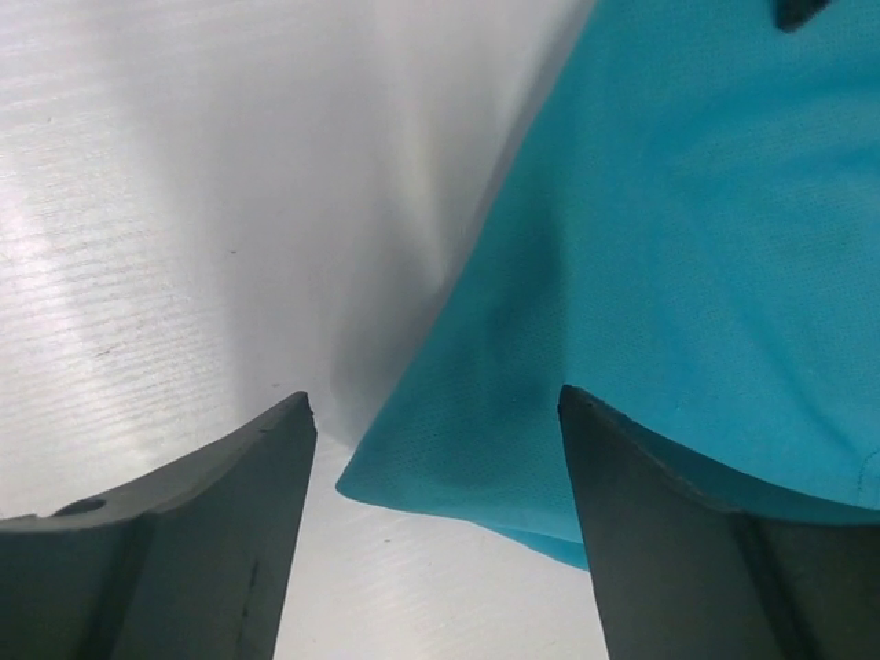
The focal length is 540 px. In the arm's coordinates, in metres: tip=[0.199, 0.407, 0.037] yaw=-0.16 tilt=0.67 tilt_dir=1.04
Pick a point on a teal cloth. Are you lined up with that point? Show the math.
Teal cloth: pixel (674, 261)
Going straight down, the gripper lands at: (429, 391)
Offset right in the image ≈ 0.080 m
Offset up in the image ≈ 0.033 m
Image right, in the arm's axes = (cos(yaw), sin(yaw)) = (cos(-0.16), sin(-0.16)) = (0.987, -0.159)
Image up, in the arm's axes = (-sin(yaw), cos(yaw)) = (0.159, 0.987)
Move = offset right · image right + offset up · image up = 0.080 · (0.987, -0.159) + 0.033 · (0.159, 0.987) = (0.084, 0.020) m
Target = tip + move = (0.199, 0.407) + (0.084, 0.020) = (0.283, 0.427) m
Length of the move = √(0.084² + 0.020²) = 0.086 m
Lined up (within 0.02 m)? 0.086 ≥ 0.02, so no
